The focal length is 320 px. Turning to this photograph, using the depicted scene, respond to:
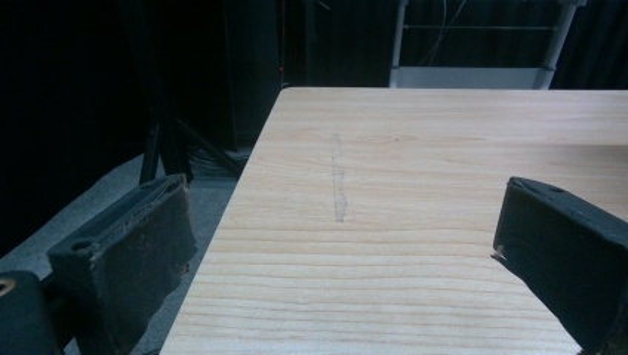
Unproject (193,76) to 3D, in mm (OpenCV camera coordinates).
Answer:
(-481, -405, 1274)

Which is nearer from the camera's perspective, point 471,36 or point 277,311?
point 277,311

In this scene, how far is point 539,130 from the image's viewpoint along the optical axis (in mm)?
352

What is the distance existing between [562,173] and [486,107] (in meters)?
0.177

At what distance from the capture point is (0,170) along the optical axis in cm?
89.1

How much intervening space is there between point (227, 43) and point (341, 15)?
48.7 centimetres

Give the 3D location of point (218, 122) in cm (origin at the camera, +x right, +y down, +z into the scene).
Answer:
(-40.9, -23.8, 137.1)

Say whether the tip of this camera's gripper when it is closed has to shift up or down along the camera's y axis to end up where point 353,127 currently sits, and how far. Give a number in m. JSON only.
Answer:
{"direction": "up", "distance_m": 0.063}

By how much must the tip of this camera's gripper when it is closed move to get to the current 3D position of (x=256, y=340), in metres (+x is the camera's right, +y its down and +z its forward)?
(-0.036, 0.067, 0.032)

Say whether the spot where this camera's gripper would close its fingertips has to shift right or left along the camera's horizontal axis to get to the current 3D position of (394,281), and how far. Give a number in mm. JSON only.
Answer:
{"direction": "right", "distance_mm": 34}

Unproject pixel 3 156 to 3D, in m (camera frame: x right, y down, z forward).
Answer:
(-0.867, -0.061, 0.892)

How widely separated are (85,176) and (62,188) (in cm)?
9.4

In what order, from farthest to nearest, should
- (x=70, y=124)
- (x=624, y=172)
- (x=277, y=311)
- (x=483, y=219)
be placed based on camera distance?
(x=70, y=124) > (x=624, y=172) > (x=483, y=219) > (x=277, y=311)

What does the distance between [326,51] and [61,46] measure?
3.129ft

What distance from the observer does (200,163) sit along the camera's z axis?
139.0 centimetres

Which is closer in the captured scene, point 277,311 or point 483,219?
point 277,311

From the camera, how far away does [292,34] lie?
4.066ft

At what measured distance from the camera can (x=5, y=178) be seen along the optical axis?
902mm

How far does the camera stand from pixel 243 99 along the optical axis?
132.4 centimetres

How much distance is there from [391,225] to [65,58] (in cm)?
125.5

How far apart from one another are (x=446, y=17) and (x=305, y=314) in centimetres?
154.3

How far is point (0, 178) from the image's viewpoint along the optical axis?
0.894 metres

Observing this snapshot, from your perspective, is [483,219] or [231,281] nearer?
[231,281]

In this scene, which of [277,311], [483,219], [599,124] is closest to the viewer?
[277,311]

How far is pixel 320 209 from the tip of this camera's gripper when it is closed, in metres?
0.118

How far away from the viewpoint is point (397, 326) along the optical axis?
0.495ft

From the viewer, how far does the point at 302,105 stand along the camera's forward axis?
0.429 metres
